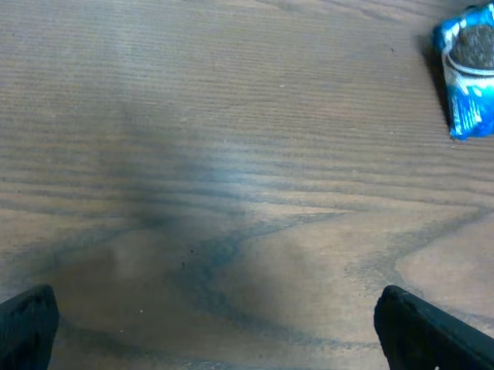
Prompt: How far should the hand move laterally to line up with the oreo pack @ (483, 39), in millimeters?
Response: right 196 millimeters

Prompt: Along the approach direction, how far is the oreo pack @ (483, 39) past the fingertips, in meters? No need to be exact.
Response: 0.19 meters

